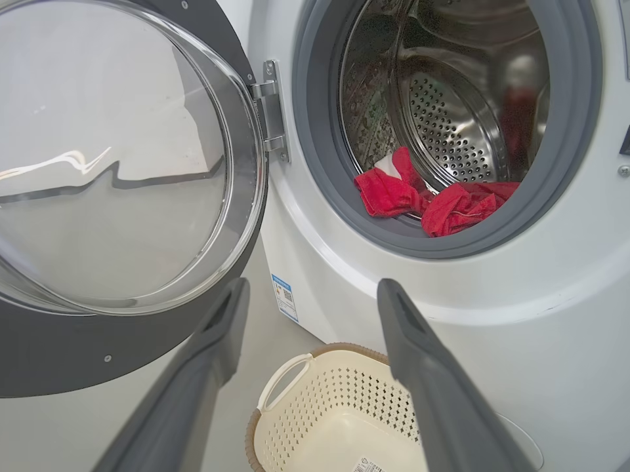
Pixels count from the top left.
Quick one: the point at <604, 248> or the point at <487, 118>, which is farther out from the camera?
Answer:
the point at <487, 118>
Quick one: depth of the point at <315, 164>? Report lengths in cm. Round it.
Answer:
roughly 43cm
What is the depth value of the point at <330, 303>? Report lengths in cm. Round it.
Answer:
roughly 53cm
